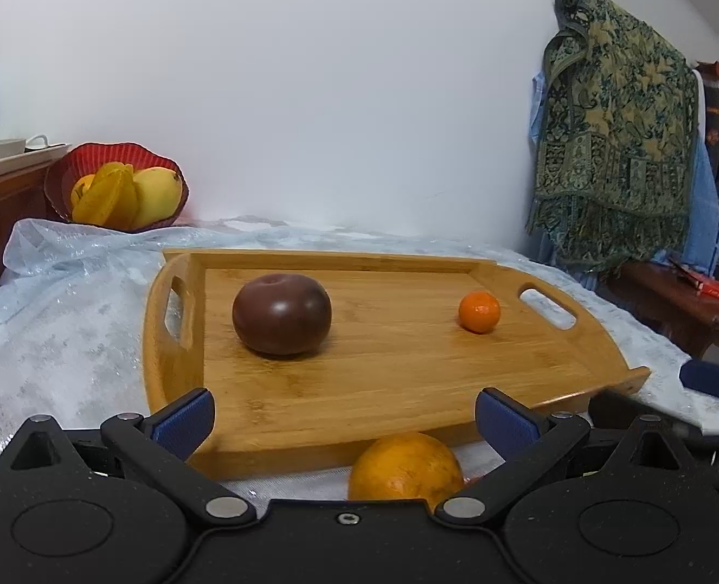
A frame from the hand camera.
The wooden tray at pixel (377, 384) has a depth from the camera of 25.6 centimetres.
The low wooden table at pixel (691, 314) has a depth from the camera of 55.7 centimetres.
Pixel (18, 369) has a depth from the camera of 20.3 centimetres.
